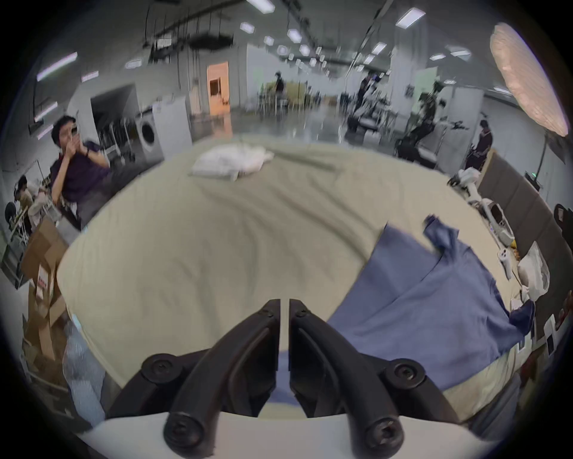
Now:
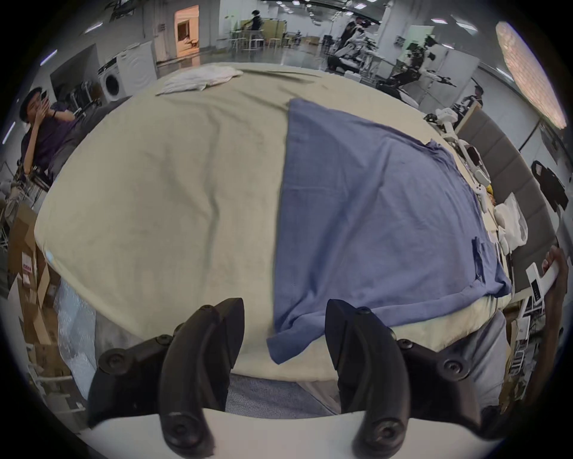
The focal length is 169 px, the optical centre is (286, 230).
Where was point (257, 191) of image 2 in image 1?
hidden
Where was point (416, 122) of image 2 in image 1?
[442, 196]
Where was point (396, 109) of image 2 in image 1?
[423, 186]
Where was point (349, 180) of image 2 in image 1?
[384, 316]
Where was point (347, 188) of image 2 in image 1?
[382, 326]
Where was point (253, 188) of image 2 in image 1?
hidden
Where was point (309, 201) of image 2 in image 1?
hidden
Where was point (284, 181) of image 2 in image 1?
hidden
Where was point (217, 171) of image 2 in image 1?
hidden
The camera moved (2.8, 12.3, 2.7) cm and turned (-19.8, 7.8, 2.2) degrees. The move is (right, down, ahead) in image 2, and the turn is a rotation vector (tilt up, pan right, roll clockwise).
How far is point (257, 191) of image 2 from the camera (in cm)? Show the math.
In image 1: hidden, so can't triangulate
Depth by eye ≈ 21.0 cm
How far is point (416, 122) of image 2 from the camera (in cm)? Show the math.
In image 1: (442, 196)
Lens distortion: too large to triangulate
Depth by eye ≈ 51.4 cm
